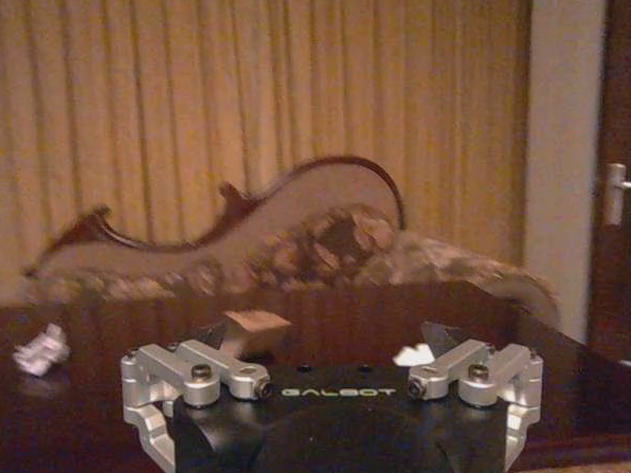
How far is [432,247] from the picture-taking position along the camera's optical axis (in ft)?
5.06

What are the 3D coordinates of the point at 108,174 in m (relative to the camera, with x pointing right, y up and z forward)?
(-1.153, 0.349, 2.263)

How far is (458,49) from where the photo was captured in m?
2.43

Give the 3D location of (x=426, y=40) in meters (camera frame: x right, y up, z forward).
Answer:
(0.642, 1.139, 2.401)

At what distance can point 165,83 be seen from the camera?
2228 millimetres

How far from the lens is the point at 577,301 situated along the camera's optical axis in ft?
6.10

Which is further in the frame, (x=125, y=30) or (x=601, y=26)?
(x=125, y=30)

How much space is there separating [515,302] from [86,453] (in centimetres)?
108.6

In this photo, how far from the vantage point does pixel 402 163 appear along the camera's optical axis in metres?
2.48

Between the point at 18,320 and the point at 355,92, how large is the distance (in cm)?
213.4

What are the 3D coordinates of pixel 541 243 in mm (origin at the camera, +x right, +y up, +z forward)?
(1127, -37, 2081)

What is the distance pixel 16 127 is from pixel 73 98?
34.3 centimetres

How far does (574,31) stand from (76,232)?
233.2cm

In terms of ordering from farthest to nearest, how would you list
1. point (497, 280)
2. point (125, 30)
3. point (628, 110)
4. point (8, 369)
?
point (125, 30), point (628, 110), point (497, 280), point (8, 369)

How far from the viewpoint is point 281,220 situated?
1.82 meters

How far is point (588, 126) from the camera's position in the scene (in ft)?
5.72

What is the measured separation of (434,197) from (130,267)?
1766 millimetres

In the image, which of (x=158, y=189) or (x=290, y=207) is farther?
(x=158, y=189)

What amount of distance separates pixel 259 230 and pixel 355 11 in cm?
142.0

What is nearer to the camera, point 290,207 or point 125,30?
point 290,207

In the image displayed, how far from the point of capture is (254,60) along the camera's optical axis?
2.27 m

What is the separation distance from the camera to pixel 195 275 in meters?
1.65

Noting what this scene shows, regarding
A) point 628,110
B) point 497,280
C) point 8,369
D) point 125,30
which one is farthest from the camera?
point 125,30
